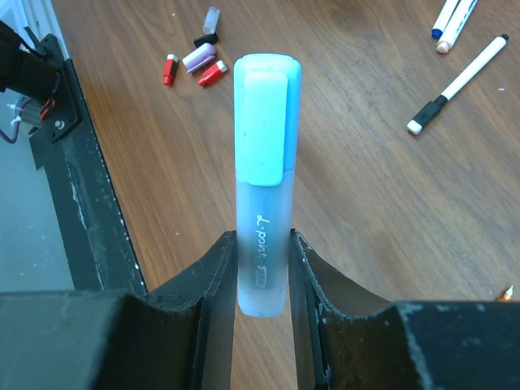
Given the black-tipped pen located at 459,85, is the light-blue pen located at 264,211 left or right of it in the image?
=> left
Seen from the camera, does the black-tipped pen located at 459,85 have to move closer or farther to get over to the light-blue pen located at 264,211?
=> closer
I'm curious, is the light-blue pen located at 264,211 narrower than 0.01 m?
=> no
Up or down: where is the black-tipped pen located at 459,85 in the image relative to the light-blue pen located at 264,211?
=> up
